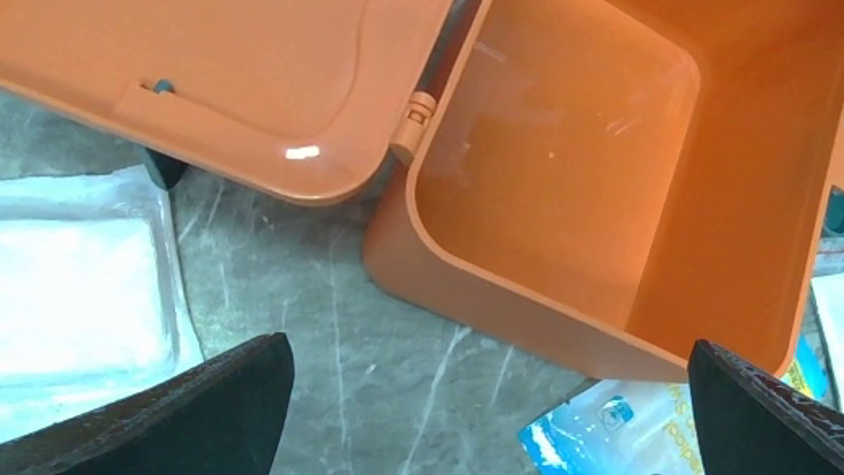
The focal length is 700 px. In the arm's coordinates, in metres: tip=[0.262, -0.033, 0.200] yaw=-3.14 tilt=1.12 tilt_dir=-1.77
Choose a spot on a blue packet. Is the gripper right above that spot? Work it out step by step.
Blue packet: pixel (611, 446)
Spot straight below the gripper: (348, 382)
Error right in the picture ~ 0.134 m
Error up in the picture ~ -0.029 m
Picture right, in the arm's axes = (cos(yaw), sin(yaw)) = (cos(-3.14), sin(-3.14)) = (-1.000, -0.002)
Picture up, in the arm's axes = (-sin(yaw), cos(yaw)) = (0.002, -1.000)
Move = error right * picture right + error up * picture up = 0.134 * (-1.000, -0.002) + (-0.029) * (0.002, -1.000) = (-0.134, 0.029) m
Target = tip + move = (0.262, -0.033) + (-0.134, 0.029) = (0.128, -0.004) m
Length of the move = sqrt((-0.134)**2 + 0.029**2) = 0.137 m
Lined up (within 0.02 m)? 0.137 >= 0.02, so no
